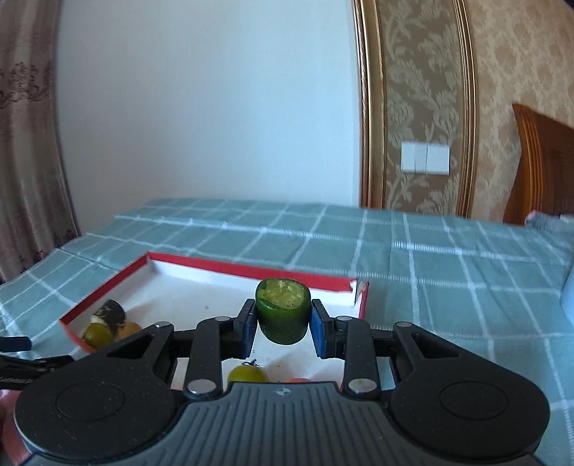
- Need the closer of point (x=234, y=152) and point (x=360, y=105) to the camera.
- point (x=360, y=105)
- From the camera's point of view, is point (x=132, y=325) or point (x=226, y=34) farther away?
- point (x=226, y=34)
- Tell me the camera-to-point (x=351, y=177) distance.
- 885 mm
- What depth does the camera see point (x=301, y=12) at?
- 673 mm
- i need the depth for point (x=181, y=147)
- 872 mm
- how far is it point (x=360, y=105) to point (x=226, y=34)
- 500 mm
